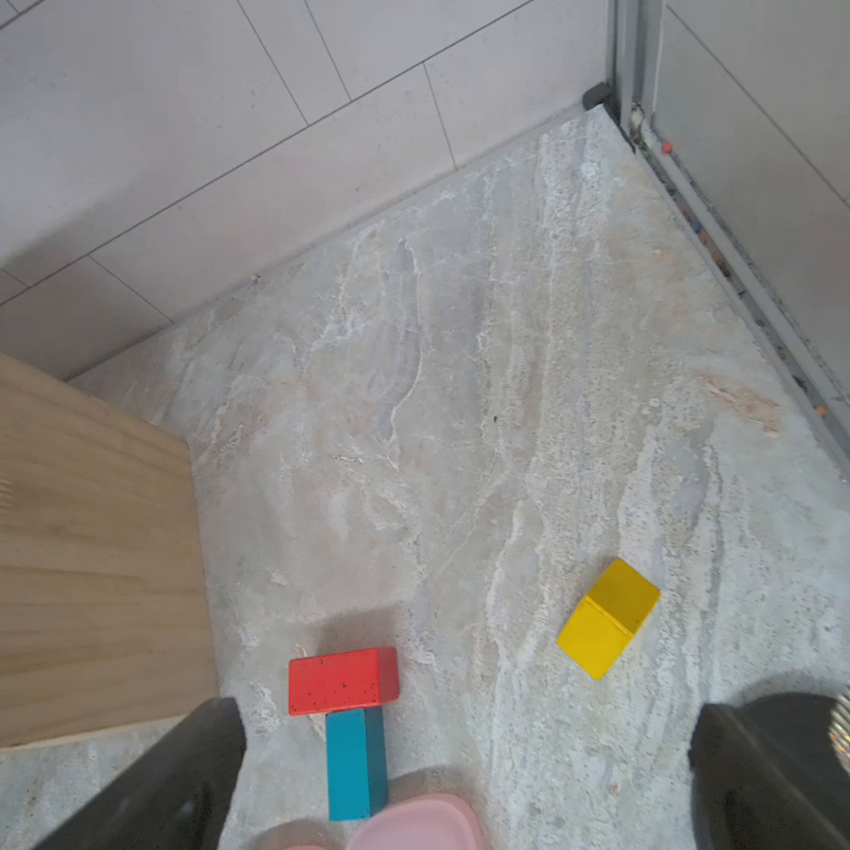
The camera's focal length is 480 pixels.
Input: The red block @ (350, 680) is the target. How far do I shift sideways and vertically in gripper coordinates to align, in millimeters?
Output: The alignment correction needed for the red block @ (350, 680) in the gripper's own frame is 68 mm to the left and 146 mm down.
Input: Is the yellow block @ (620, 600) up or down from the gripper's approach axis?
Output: For pointing at the yellow block @ (620, 600), the required vertical shift in gripper coordinates is down.
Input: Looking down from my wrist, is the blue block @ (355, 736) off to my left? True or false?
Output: True.
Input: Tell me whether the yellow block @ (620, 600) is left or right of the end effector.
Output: Right, I think.
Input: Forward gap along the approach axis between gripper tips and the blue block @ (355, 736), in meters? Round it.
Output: Around 0.11 m forward.
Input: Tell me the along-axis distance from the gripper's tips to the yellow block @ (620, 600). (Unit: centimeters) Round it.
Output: 13 cm from the fingertips.
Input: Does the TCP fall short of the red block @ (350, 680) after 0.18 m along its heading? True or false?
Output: False.
